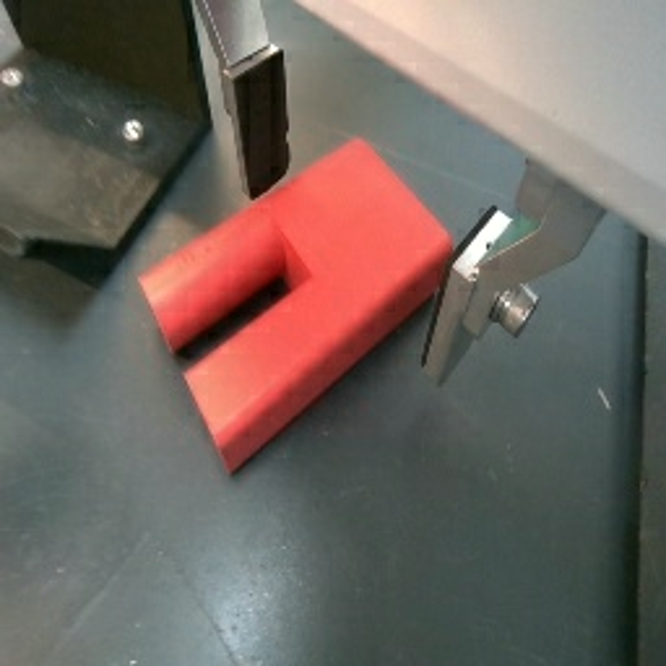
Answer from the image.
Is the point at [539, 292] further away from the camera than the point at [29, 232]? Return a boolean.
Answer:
true
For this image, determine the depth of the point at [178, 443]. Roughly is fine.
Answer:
about 14 cm
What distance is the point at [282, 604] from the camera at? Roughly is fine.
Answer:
about 12 cm
